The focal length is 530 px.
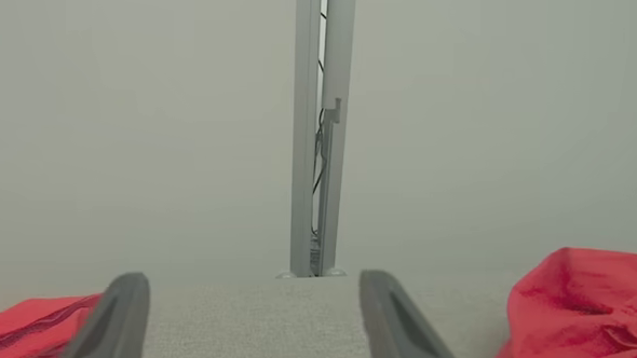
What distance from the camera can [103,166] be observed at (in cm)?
72.8

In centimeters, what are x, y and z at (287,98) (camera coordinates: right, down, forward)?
(-4.3, -10.9, 74.8)

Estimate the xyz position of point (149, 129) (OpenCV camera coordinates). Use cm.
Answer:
(-23.2, -6.8, 72.7)

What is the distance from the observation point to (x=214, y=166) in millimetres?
754

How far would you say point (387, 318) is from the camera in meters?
0.091

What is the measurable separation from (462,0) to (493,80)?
0.118m

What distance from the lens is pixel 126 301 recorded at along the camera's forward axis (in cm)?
9.1

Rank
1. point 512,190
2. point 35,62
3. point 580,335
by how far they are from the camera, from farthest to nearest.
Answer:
point 512,190 → point 35,62 → point 580,335

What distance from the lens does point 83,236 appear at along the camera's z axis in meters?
0.749

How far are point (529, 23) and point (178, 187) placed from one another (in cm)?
53.3

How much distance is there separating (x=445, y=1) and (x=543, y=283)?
0.480 meters

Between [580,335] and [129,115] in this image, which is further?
[129,115]

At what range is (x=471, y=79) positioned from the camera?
2.583 feet

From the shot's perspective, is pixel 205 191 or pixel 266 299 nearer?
pixel 266 299

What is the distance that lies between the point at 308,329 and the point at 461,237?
501 millimetres

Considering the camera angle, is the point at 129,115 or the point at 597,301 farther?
the point at 129,115

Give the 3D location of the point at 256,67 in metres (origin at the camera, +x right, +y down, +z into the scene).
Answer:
(-0.084, -0.149, 0.731)

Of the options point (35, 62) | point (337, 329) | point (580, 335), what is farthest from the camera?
point (35, 62)

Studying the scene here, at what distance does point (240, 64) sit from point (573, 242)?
0.588 m

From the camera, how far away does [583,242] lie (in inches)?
34.38

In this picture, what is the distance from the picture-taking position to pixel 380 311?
3.69 inches

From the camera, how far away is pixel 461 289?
1.625 ft

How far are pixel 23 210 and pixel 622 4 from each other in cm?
88.3
